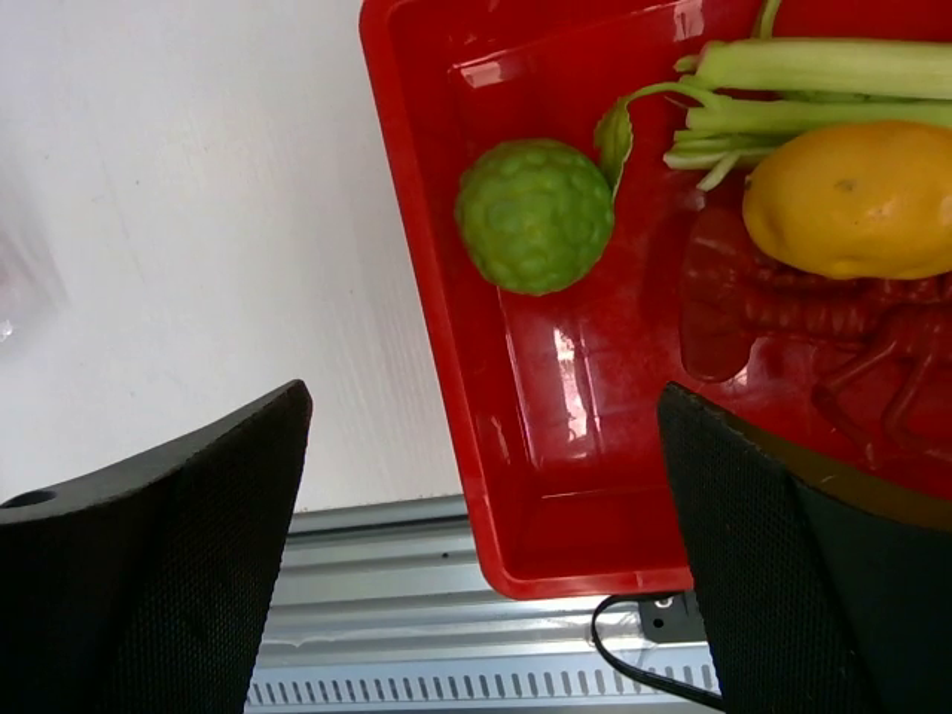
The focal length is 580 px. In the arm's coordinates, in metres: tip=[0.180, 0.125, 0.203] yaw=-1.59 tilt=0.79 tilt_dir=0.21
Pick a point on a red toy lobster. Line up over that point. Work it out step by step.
Red toy lobster: at (741, 296)
Where the gripper would land: (557, 348)
Gap right in the image: about 0.089 m
Gap up in the image: about 0.031 m
Image right, in the arm's axes = (cos(yaw), sin(yaw)) = (cos(-1.59), sin(-1.59)) = (-0.019, -1.000)
Image up, in the arm's axes = (-sin(yaw), cos(yaw)) = (1.000, -0.019)
Move = gap right * image right + gap up * image up = 0.089 * (-0.019, -1.000) + 0.031 * (1.000, -0.019) = (0.029, -0.090) m
Target = tip + move = (0.180, 0.125) + (0.029, -0.090) = (0.209, 0.035) m
Distance to move = sqrt(0.029^2 + (-0.090)^2) = 0.095 m
Lined up already (within 0.02 m)? 0.095 >= 0.02, so no
